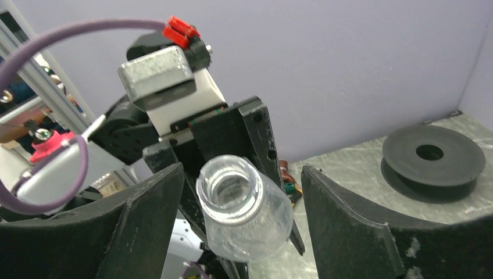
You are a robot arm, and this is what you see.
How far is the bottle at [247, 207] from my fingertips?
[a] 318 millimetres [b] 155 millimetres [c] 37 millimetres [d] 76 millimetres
c
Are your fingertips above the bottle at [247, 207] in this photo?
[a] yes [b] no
a
